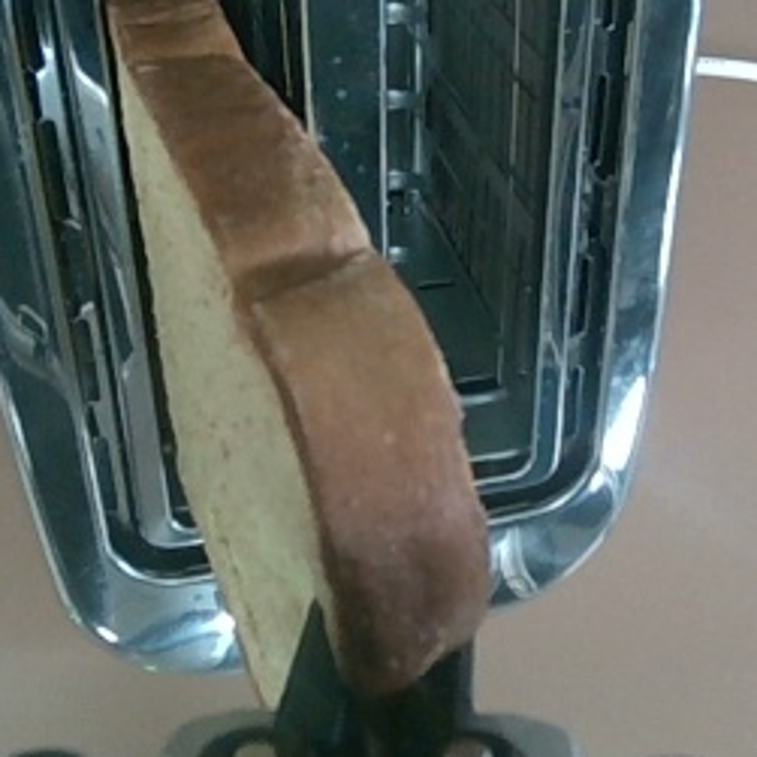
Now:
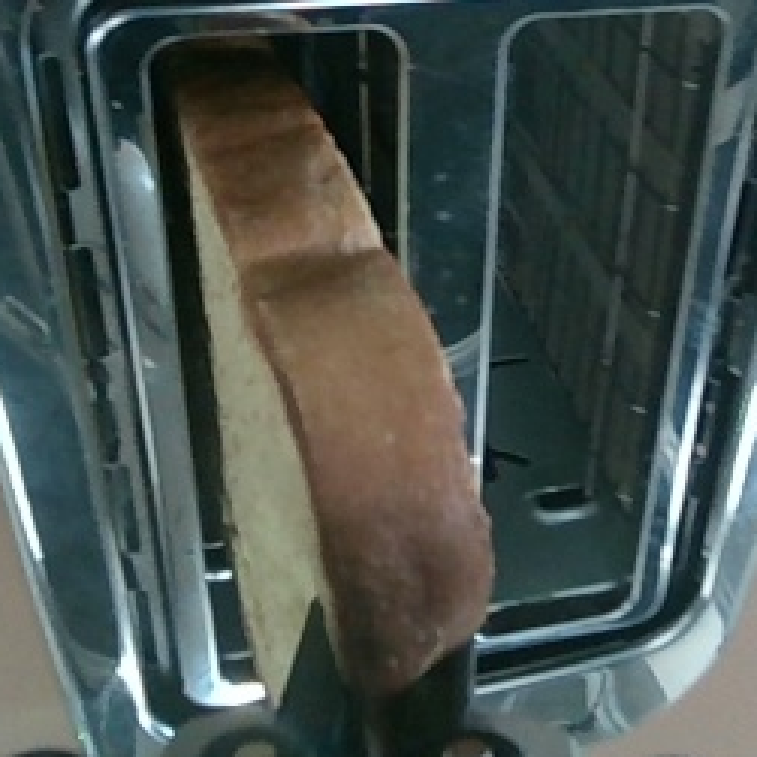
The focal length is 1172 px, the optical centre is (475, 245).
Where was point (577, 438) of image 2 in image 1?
[491, 338]
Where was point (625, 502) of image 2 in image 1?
[524, 376]
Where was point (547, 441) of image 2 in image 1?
[466, 343]
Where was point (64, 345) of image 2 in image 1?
[33, 202]
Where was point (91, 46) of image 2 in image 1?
out of view
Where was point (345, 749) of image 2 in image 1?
on the gripper
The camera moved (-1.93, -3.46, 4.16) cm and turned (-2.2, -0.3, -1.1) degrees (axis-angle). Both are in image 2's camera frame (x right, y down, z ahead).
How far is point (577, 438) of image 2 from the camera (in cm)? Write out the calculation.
In image 1: (491, 338)
Lens distortion: small
Without the rotation = (491, 338) rotated by (2.2, 0.3, 1.1) degrees = (496, 293)
Disparity in y = 293 − 438 = -145 px
Pixels from centre = 293 − 245 = 48 px
Depth = (focal length × move down − pixels from centre × move ahead) ÷ disparity = (1172 × (-3.46) − 48 × 4.16) ÷ (-145) = (-4055.12 − 199.68) ÷ (-145) = -4254.8 ÷ (-145) = 29.3 cm
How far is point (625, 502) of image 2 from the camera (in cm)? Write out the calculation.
In image 1: (524, 376)
Lens distortion: small
Without the rotation = (524, 376) rotated by (2.2, 0.3, 1.1) degrees = (528, 332)
Disparity in y = 332 − 502 = -170 px
Pixels from centre = 332 − 245 = 87 px
Depth = (focal length × move down − pixels from centre × move ahead) ÷ disparity = (1172 × (-3.46) − 87 × 4.16) ÷ (-170) = (-4055.12 − 361.92) ÷ (-170) = -4417.04 ÷ (-170) = 26.0 cm
